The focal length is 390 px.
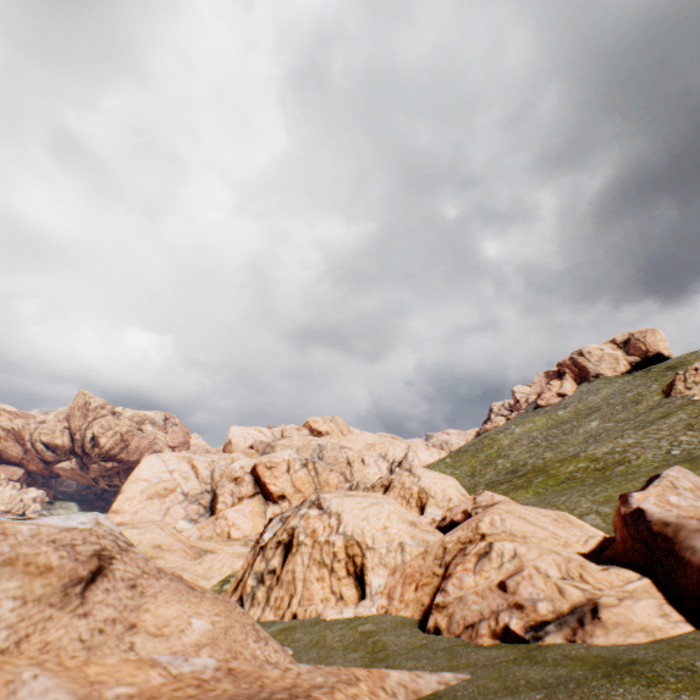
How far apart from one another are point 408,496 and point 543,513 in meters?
15.1

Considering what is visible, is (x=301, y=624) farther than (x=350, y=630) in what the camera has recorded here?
Yes

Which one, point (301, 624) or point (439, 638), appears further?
point (301, 624)

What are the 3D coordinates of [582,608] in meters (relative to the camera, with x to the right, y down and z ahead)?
(5.39, 6.05, 8.80)

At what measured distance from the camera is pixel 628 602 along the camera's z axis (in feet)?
28.0

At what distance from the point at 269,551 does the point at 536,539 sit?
14.3 m

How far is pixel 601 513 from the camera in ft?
78.7

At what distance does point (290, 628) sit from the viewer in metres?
15.9

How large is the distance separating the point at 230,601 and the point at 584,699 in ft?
35.4

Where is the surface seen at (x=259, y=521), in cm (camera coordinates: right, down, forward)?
(-1568, 3018, 6786)

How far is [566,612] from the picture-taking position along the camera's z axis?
894cm

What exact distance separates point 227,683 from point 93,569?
6017 millimetres

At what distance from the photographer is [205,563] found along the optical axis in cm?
2790

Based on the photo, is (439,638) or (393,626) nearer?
(439,638)

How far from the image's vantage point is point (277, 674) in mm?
6005

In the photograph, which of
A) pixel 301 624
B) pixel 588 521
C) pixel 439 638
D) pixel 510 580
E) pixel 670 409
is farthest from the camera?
pixel 670 409

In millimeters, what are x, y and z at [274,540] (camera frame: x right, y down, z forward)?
(-4332, 11086, 22351)

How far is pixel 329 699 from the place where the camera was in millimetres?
5394

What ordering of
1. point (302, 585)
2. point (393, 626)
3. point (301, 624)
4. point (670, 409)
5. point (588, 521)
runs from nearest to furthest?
1. point (393, 626)
2. point (301, 624)
3. point (302, 585)
4. point (588, 521)
5. point (670, 409)

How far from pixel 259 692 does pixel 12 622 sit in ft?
19.6

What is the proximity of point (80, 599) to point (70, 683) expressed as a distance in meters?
5.17

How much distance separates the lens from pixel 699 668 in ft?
15.8

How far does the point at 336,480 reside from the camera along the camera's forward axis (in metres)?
74.0
